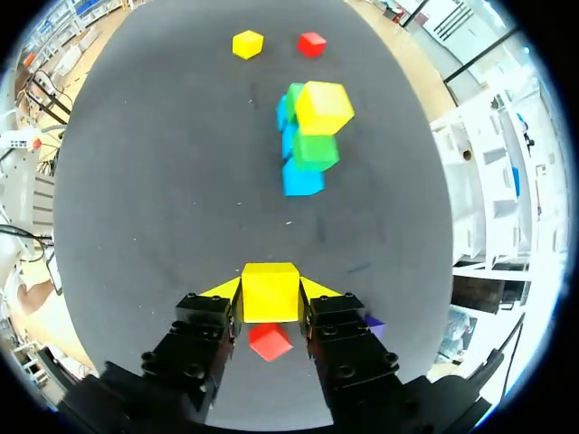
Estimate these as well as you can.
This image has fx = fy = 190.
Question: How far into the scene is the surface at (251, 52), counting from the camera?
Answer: approx. 7.7 inches

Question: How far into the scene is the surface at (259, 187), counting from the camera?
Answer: approx. 7.4 inches

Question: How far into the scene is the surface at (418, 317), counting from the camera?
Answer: approx. 8.5 inches

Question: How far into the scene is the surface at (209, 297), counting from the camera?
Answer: approx. 3.2 inches

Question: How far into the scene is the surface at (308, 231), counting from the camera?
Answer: approx. 7.6 inches

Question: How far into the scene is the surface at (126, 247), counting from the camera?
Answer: approx. 6.2 inches

